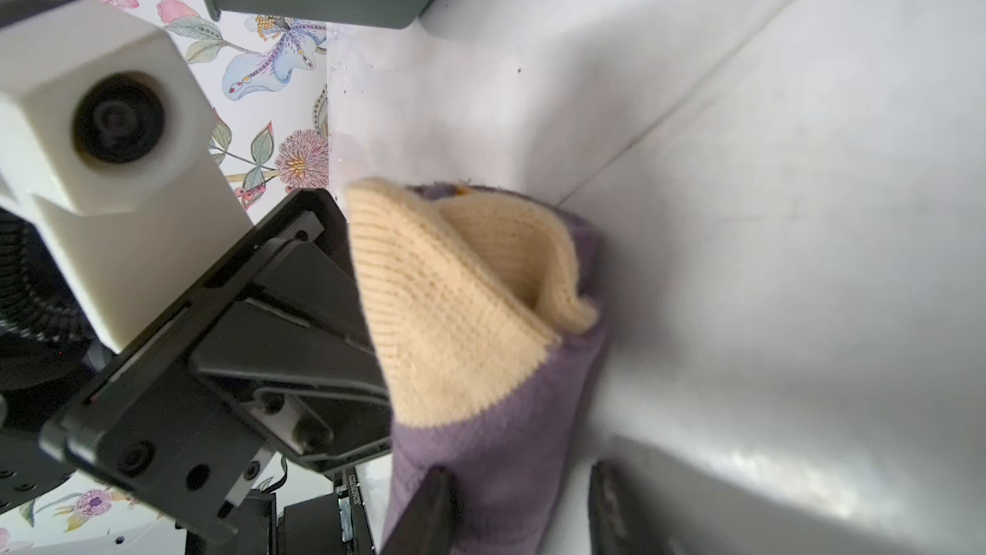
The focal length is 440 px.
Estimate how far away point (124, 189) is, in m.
0.097
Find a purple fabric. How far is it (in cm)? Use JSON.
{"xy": [504, 449], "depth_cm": 8.5}
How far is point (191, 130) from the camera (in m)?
0.107
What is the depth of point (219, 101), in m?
0.614
